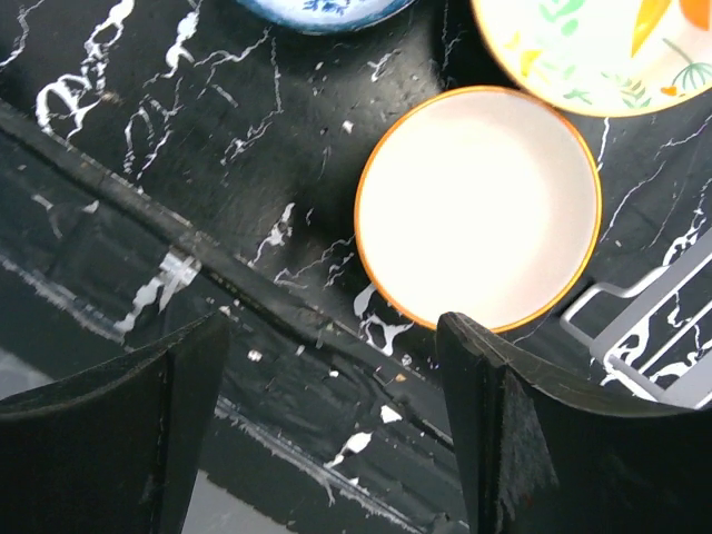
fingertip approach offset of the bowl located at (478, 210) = 8.7 centimeters.
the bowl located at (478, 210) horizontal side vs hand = Right.
